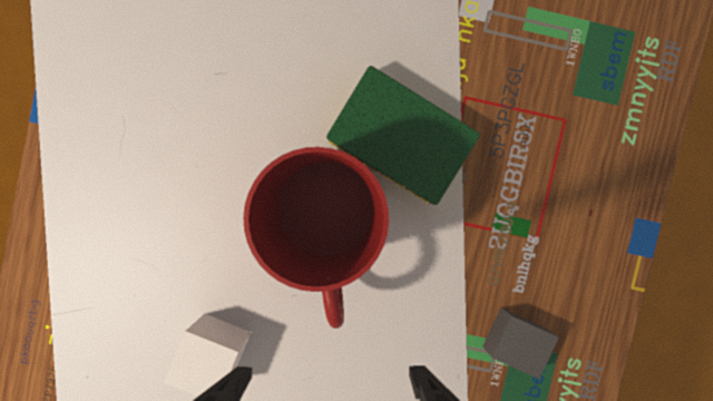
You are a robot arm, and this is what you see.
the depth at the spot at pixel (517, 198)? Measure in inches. 13.9
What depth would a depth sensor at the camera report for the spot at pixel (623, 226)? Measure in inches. 14.0
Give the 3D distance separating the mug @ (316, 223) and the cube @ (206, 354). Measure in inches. 5.0
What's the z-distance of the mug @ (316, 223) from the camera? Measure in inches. 13.7
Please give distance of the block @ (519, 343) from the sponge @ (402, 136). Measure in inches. 7.4
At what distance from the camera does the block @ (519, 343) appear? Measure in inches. 13.2
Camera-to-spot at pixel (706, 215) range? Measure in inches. 42.1
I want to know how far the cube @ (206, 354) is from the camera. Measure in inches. 12.3
